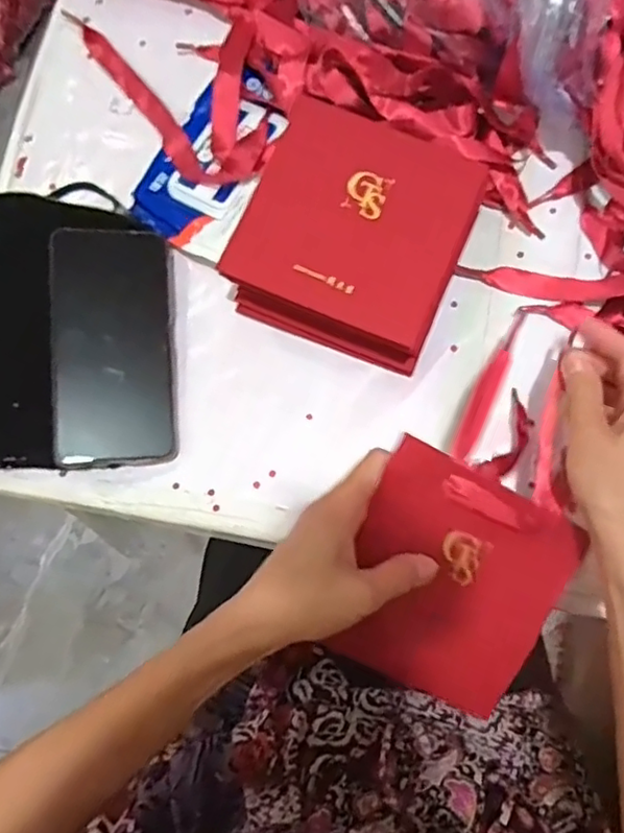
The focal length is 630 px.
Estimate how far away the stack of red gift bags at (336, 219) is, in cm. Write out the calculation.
Edge pixels: (392, 127), (306, 338)
True size across the line of sight ≈ 16.1 cm
Apparent size = √((392 − 306)² + (338 − 127)²) = 228 px
Depth = focal length × true size ÷ apparent size = 630 × 16.1 ÷ 228 = 44.5 cm
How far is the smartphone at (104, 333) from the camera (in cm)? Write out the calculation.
Edge pixels: (108, 229), (115, 464)
True size across the line of sight ≈ 16.7 cm
Apparent size = √((115 − 108)² + (464 − 229)²) = 235 px
Depth = focal length × true size ÷ apparent size = 630 × 16.7 ÷ 235 = 44.8 cm
